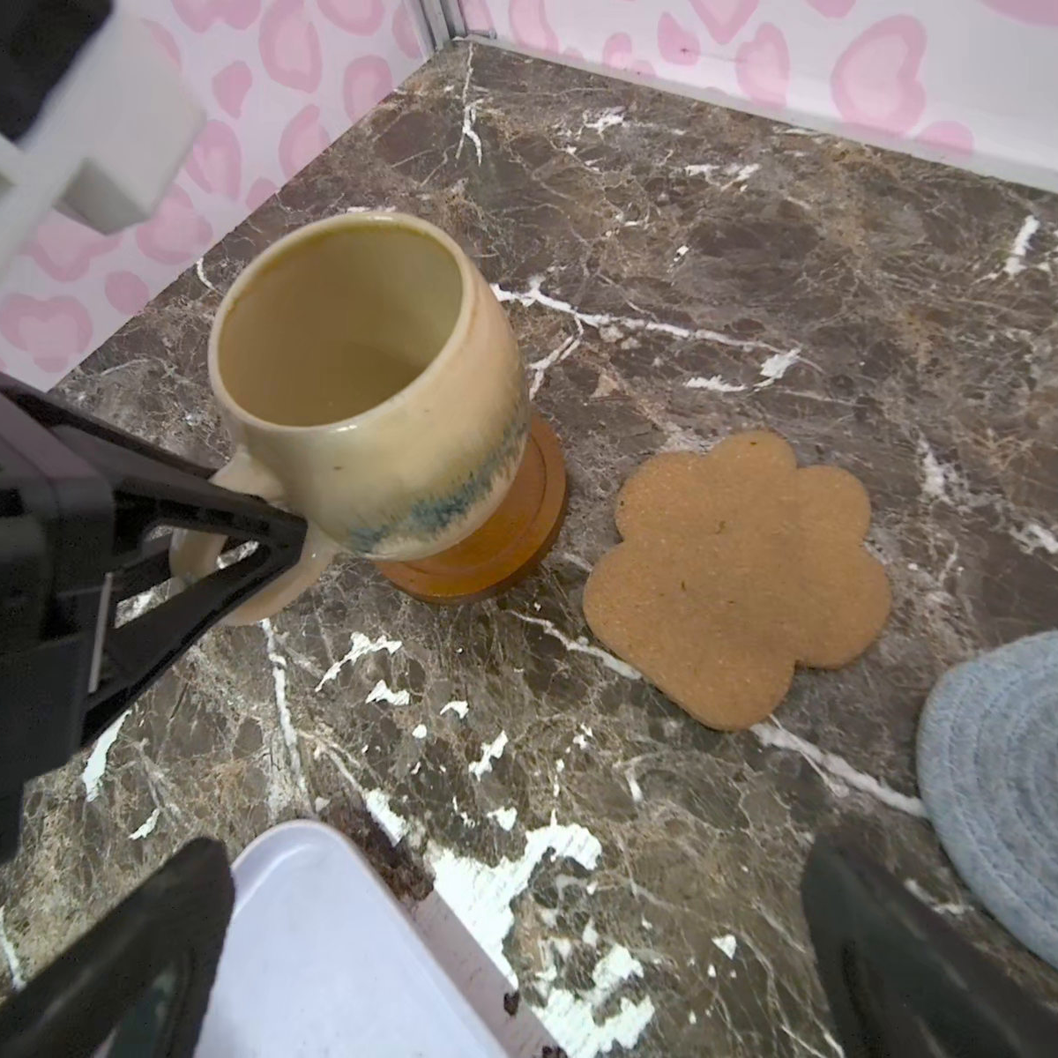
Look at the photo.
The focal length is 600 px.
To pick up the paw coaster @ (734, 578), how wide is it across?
Just about 11.5 centimetres.
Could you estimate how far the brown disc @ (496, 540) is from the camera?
About 27.5 centimetres.
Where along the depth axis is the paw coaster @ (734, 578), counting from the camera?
Approximately 25.0 centimetres.
